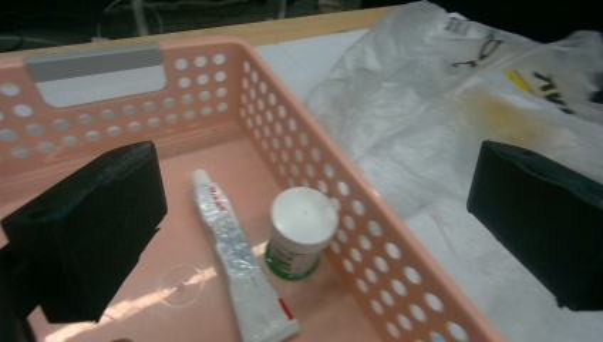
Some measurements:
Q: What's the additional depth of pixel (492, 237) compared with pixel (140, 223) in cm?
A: Approximately 19.0 cm.
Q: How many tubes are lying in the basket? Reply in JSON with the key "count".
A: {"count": 1}
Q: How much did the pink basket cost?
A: Can't tell from the photo
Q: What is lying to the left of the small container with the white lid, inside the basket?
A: A white and silver tube
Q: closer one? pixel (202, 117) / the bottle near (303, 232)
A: The bottle near (303, 232).
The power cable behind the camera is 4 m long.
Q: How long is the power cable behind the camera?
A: The power cable is 4 m long.
